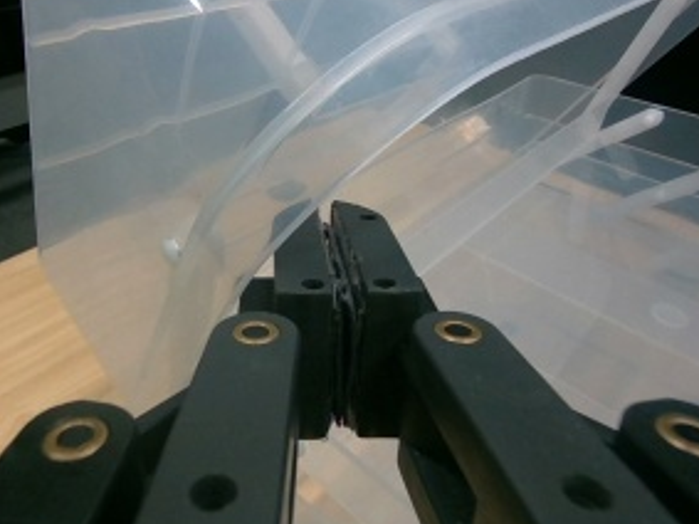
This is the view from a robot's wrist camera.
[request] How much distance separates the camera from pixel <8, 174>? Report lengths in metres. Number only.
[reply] 1.750
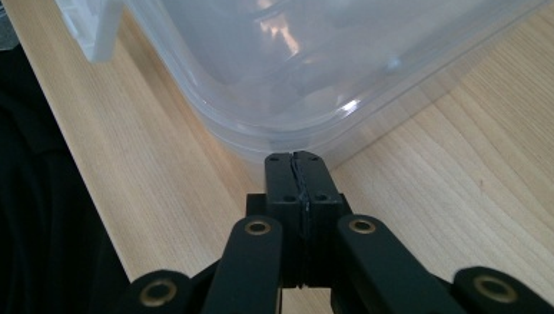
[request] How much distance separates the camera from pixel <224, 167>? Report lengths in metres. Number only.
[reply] 0.211
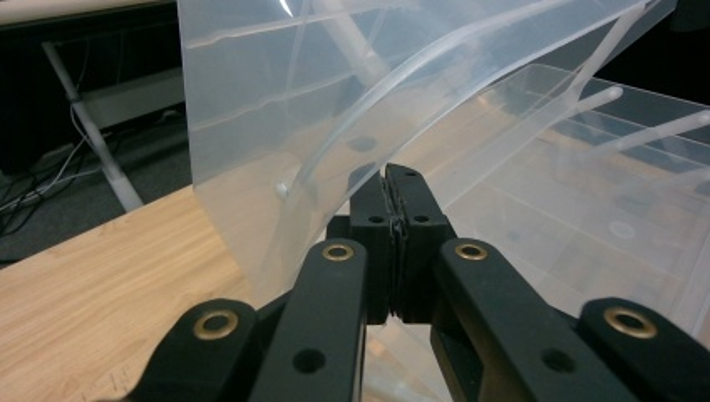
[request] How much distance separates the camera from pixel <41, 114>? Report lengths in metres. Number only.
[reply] 1.602
